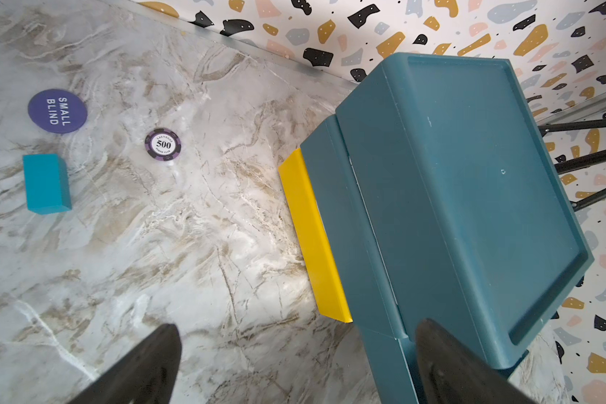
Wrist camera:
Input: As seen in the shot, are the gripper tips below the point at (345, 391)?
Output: no
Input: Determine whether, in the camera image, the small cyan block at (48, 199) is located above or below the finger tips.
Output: above
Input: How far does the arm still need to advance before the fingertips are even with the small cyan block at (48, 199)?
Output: 141 millimeters
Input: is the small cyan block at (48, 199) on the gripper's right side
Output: no
